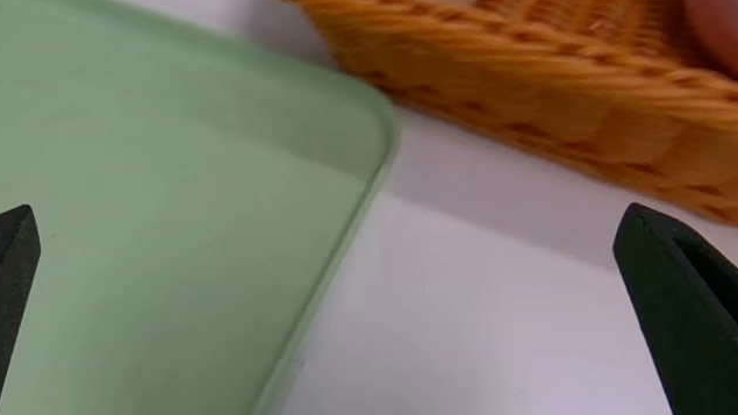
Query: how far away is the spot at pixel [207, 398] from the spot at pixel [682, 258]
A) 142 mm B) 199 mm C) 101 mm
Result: B
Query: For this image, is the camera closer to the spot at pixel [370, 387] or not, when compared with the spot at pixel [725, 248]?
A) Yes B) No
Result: A
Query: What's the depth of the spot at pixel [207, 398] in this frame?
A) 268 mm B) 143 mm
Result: A
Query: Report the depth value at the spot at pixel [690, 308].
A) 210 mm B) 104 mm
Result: B
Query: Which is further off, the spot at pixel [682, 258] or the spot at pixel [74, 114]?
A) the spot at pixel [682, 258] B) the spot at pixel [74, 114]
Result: B
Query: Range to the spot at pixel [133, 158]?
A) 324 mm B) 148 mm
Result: A
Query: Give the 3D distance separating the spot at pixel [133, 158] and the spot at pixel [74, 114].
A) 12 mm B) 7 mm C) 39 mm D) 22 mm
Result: C
